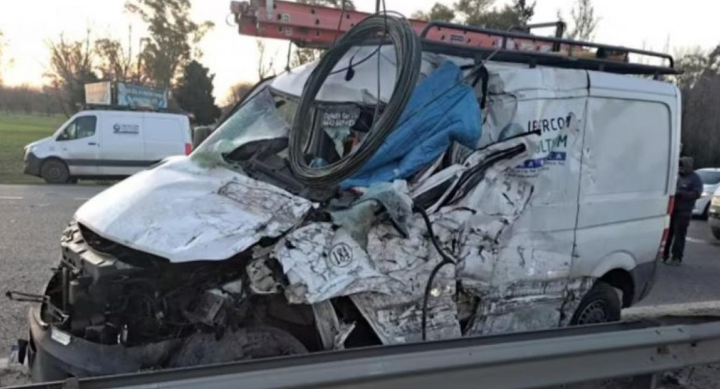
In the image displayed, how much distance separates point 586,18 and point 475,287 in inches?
1395

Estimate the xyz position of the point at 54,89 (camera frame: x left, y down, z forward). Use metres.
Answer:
(22.99, -7.90, 44.59)

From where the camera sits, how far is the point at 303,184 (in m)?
3.60

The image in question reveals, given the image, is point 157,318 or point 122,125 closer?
point 157,318

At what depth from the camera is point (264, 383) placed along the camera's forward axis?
7.50ft

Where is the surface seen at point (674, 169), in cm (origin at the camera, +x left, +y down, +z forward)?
(-261, -21, 492)

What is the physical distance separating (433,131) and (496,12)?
28.6 m

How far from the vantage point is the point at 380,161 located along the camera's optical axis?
373 centimetres

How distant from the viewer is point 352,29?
429 centimetres

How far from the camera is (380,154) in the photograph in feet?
12.2

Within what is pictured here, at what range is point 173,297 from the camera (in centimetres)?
297

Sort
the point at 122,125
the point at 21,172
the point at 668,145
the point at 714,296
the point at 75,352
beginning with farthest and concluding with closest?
the point at 21,172
the point at 122,125
the point at 714,296
the point at 668,145
the point at 75,352

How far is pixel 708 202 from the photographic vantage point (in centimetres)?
1512

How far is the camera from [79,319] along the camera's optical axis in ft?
9.50

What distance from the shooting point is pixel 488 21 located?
2748 cm

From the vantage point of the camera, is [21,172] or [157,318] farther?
[21,172]

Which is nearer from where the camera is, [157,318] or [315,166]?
[157,318]

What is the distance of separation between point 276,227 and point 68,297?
1091 millimetres

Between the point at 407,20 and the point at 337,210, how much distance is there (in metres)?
1.53

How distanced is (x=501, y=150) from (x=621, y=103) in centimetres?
130

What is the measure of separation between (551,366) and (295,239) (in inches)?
54.5

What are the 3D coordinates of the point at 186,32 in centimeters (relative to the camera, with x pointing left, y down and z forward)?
(1196, -1119, 4097)

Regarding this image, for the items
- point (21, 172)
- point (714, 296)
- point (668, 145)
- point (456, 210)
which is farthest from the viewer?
point (21, 172)
